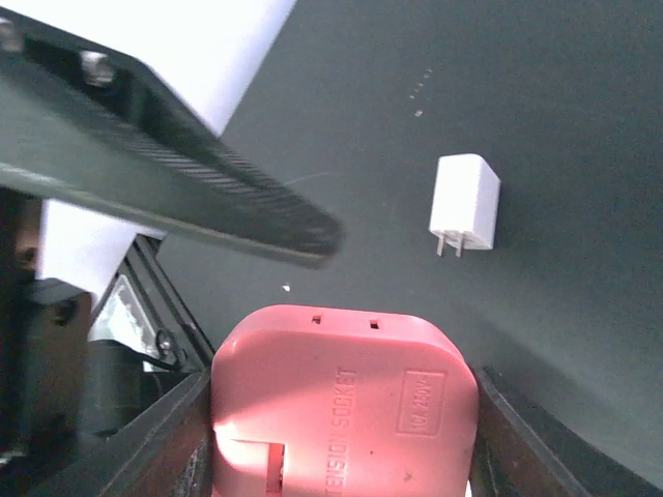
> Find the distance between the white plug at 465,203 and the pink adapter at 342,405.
199 millimeters.
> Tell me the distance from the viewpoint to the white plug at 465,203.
252 millimeters.
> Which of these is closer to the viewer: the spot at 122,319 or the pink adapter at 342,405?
The pink adapter at 342,405.
